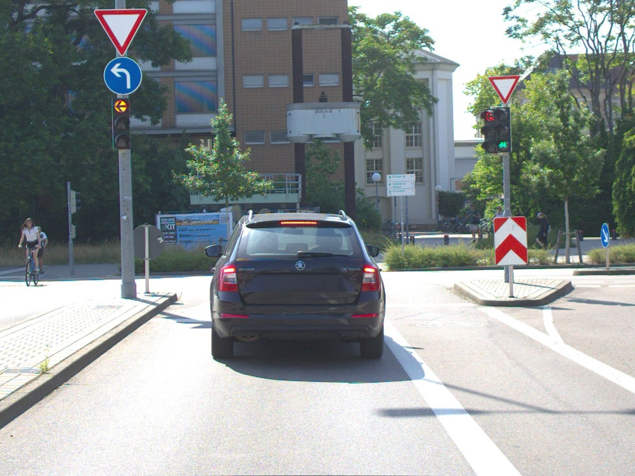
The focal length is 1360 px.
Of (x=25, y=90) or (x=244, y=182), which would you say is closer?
(x=244, y=182)

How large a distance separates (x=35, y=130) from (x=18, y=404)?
5172 cm

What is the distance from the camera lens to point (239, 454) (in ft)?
27.5

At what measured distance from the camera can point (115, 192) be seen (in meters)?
61.1

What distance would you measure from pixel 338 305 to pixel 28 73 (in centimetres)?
4804

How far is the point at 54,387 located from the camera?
1087 cm

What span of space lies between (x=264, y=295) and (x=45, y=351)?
7.33 feet

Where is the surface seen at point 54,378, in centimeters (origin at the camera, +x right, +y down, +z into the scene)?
(-217, 115, 1121)

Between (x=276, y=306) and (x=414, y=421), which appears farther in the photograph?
(x=276, y=306)

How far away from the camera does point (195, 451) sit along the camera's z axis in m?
8.38

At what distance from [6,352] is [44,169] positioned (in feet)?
153

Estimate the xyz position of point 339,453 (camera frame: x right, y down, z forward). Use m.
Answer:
(0.14, 1.33, 8.48)

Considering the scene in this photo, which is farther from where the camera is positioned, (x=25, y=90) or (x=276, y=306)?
(x=25, y=90)

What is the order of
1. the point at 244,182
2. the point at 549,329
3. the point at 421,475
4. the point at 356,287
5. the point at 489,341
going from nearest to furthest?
the point at 421,475 < the point at 356,287 < the point at 489,341 < the point at 549,329 < the point at 244,182

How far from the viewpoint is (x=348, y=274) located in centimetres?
1286

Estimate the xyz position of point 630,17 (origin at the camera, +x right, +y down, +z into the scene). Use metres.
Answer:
(16.83, -11.75, 73.07)

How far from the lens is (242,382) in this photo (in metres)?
11.8

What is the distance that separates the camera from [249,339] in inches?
516

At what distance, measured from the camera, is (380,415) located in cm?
1003

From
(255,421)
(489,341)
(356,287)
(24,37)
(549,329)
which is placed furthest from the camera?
(24,37)

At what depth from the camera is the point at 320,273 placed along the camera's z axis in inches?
504

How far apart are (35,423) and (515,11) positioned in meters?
69.6

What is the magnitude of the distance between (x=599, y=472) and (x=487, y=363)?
560 centimetres
